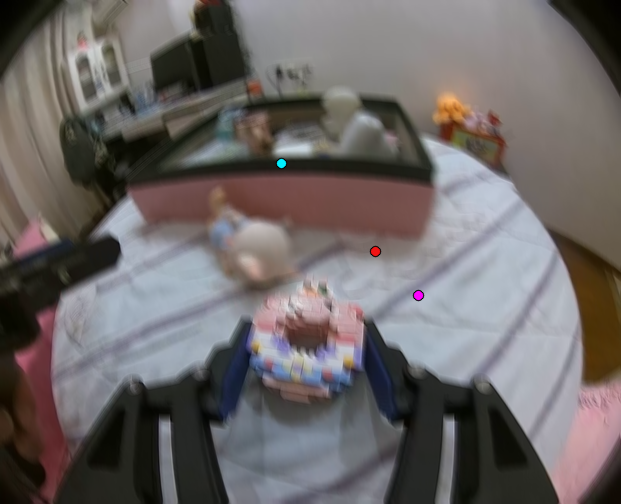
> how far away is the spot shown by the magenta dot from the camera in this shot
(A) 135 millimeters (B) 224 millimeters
(A)
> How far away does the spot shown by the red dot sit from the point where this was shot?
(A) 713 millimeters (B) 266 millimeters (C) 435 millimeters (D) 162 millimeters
(D)
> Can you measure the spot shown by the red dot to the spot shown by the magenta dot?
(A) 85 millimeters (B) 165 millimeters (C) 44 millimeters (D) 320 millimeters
(C)
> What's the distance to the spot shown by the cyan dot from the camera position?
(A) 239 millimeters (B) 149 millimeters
(B)
